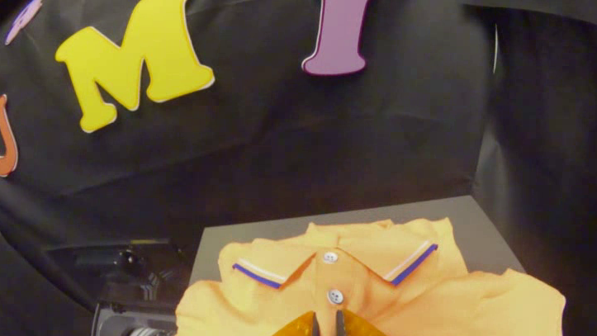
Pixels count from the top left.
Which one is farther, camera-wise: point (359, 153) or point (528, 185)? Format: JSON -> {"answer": "point (359, 153)"}
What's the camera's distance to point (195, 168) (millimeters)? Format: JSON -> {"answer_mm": 651}
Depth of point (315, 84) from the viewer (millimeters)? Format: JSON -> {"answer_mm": 569}
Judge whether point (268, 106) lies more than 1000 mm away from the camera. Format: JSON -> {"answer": false}
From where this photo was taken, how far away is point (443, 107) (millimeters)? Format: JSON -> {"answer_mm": 545}
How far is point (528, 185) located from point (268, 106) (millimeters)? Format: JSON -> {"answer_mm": 610}
